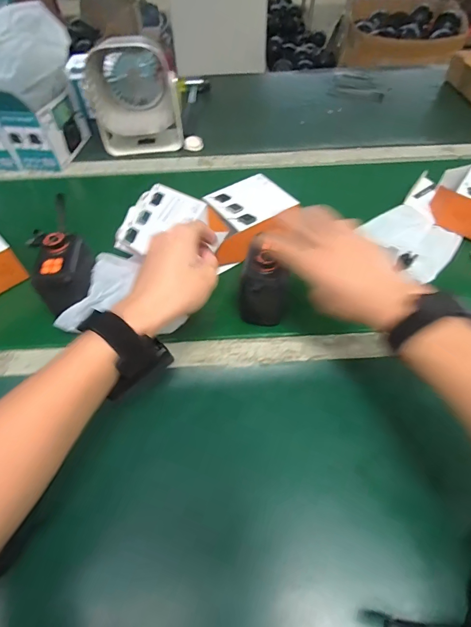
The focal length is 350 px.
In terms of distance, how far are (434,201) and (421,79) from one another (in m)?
0.712

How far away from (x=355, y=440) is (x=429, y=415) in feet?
0.277

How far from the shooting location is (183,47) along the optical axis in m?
2.075

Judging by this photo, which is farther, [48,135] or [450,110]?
[450,110]

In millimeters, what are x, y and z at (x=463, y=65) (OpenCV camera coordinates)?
(539, -587, 821)

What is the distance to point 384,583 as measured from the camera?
12.49 inches

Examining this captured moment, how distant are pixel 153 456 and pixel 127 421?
0.052 m

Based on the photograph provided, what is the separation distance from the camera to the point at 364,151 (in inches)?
28.45

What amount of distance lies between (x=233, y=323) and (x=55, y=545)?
0.357 m

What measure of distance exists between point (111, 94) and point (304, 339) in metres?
0.653

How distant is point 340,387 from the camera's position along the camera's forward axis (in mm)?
413

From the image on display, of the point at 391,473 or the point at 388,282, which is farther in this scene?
the point at 391,473

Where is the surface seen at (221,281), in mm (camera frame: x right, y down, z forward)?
(-23, -52, 567)

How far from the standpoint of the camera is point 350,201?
2.404 feet

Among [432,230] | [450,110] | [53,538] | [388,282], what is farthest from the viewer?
[450,110]

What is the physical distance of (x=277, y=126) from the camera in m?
0.976

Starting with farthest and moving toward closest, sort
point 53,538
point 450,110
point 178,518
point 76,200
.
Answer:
1. point 450,110
2. point 76,200
3. point 178,518
4. point 53,538

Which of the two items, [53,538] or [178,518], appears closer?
[53,538]

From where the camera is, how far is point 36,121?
61.9cm

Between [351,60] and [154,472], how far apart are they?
7.033 feet

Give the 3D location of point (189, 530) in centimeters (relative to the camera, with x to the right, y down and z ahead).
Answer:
(-5.1, 24.0, 38.4)

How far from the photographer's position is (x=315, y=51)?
226.6 centimetres

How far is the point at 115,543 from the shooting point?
1.186 ft
